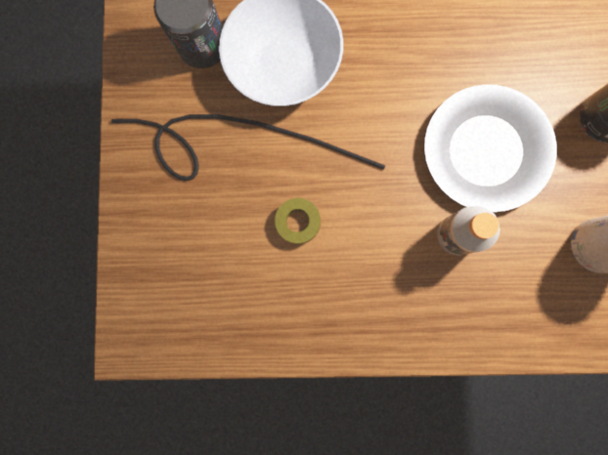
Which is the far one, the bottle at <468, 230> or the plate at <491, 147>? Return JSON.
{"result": "plate"}
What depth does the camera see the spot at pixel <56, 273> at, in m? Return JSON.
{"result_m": 1.438}
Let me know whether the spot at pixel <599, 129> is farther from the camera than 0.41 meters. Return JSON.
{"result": true}
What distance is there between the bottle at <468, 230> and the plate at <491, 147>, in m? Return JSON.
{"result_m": 0.170}
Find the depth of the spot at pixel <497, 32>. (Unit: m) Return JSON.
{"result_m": 0.710}
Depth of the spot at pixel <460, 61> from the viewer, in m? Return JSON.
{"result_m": 0.708}
